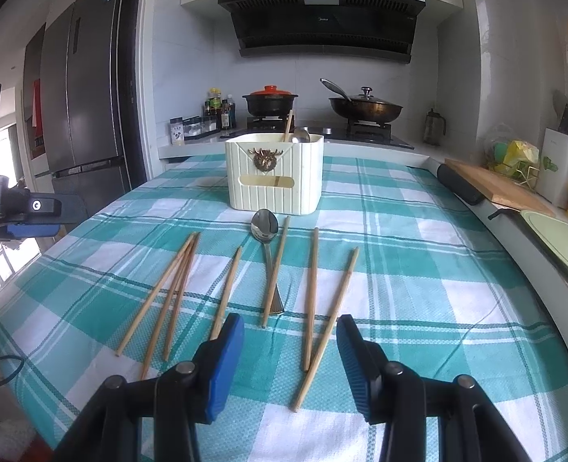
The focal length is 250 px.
Prompt: What is the distance between the camera and the table located at (x=416, y=276)? Report lengths in millimetres.
Response: 280 mm.

Prompt: From where the camera stands, is point (x=434, y=112) or point (x=150, y=318) closer?
Response: Point (x=150, y=318).

Prompt: Please tell me the depth of point (x=86, y=213) as seen from the camera. Report lengths in millimetres.
Response: 1127 mm.

Prompt: Range to point (x=288, y=70)? Report lengths in millimetres.
Response: 1194 mm.

Prompt: Depth-wise, which is further back, point (x=239, y=115) or point (x=427, y=194)?
Response: Point (x=239, y=115).

